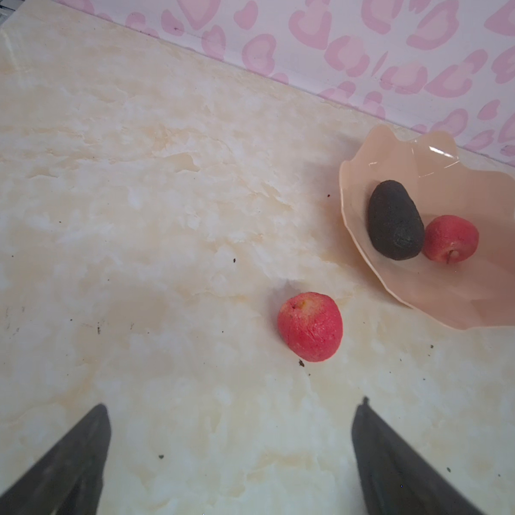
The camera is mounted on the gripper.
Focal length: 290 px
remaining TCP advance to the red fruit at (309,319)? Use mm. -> 131 mm
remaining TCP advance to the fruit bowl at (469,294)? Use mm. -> 221 mm
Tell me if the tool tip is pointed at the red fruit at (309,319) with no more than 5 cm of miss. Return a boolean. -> False
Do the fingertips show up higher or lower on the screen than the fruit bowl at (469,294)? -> Lower
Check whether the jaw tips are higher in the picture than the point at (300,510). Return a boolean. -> True
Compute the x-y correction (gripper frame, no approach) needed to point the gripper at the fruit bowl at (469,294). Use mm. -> 287 mm right, 101 mm down
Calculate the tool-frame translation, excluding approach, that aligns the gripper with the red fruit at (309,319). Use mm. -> 69 mm right, 63 mm down
